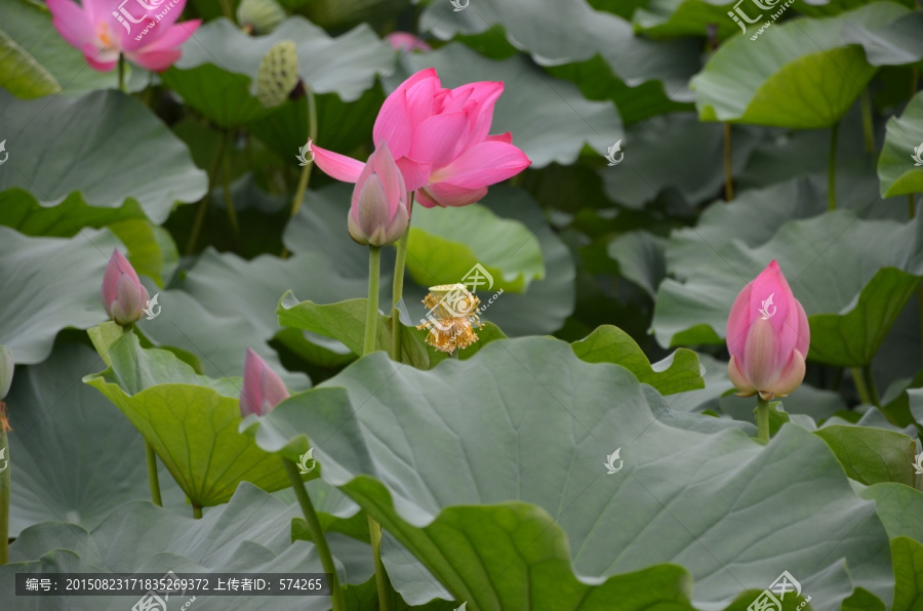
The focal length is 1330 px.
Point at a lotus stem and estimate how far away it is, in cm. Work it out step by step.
Pixel: (312, 138)
Edge pixels: (296, 213), (310, 85)
Apparent span = sqrt((310 - 296)^2 + (213 - 85)^2) = 129 px
Physical span: about 19.3 cm
Depth = focal length * physical span / apparent span = 1330 * 19.3 / 129 = 199.0 cm
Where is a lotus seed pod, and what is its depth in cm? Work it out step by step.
Pixel: (277, 74)
Edge pixels: (267, 107), (288, 40)
Apparent span = sqrt((288 - 267)^2 + (107 - 40)^2) = 70 px
Physical span: about 9.5 cm
Depth = focal length * physical span / apparent span = 1330 * 9.5 / 70 = 180.5 cm
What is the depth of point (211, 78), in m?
1.912
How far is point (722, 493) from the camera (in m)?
1.062
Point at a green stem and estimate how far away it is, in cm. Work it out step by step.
Pixel: (397, 293)
Edge pixels: (393, 357), (411, 193)
Apparent span = sqrt((411 - 393)^2 + (357 - 193)^2) = 165 px
Physical span: about 14.2 cm
Depth = focal length * physical span / apparent span = 1330 * 14.2 / 165 = 114.5 cm
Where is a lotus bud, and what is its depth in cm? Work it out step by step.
Pixel: (767, 337)
Edge pixels: (766, 400), (770, 262)
Apparent span = sqrt((770 - 766)^2 + (400 - 262)^2) = 138 px
Physical span: about 11.8 cm
Depth = focal length * physical span / apparent span = 1330 * 11.8 / 138 = 113.7 cm
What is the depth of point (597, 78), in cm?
208.5
